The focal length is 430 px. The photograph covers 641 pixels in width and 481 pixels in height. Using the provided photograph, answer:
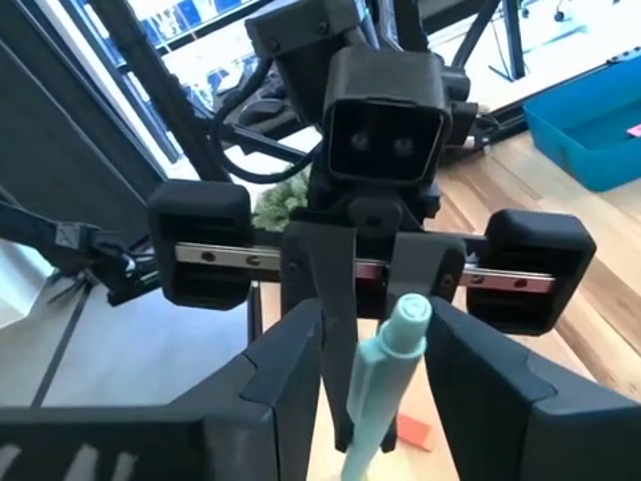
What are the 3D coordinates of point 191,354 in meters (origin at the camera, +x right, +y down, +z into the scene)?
(-0.607, 0.540, 2.066)

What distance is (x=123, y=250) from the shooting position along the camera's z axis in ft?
2.58

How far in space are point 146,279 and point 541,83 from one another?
2.589 ft

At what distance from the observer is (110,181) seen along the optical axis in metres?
2.87

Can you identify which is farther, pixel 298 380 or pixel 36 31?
pixel 36 31

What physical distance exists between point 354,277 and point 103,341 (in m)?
2.65

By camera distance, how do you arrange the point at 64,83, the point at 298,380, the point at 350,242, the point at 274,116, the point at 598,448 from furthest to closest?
the point at 64,83
the point at 274,116
the point at 350,242
the point at 298,380
the point at 598,448

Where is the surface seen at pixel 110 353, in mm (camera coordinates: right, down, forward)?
(-1123, 604, 2343)

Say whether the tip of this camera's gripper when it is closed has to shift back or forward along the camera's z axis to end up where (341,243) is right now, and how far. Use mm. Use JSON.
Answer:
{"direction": "forward", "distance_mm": 66}

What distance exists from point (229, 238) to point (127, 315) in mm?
2637

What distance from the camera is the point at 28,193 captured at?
276.8cm

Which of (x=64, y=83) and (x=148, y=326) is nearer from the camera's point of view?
(x=148, y=326)

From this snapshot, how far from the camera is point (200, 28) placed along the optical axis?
3.13 metres

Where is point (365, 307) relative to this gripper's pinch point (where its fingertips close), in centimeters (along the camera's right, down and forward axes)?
(0.5, 1.0, 7.9)

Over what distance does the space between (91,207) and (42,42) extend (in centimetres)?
100.5

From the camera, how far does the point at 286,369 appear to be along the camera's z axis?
68 mm

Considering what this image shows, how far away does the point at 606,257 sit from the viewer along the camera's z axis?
1.531 feet

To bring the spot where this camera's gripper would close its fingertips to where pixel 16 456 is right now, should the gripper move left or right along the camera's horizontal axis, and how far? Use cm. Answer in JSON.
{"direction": "left", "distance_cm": 4.0}

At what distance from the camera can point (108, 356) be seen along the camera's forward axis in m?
2.33

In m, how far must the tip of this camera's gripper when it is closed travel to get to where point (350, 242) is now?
0.07

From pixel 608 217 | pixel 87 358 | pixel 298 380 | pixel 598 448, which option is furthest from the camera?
pixel 87 358

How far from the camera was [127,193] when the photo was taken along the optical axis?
294.5 centimetres

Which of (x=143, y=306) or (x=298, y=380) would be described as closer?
(x=298, y=380)

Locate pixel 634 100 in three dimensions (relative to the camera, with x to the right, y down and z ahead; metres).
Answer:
(0.497, -0.221, 0.661)

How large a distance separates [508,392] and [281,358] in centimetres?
3.6

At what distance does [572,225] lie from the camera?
0.547 feet

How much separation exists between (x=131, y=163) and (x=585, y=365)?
2984mm
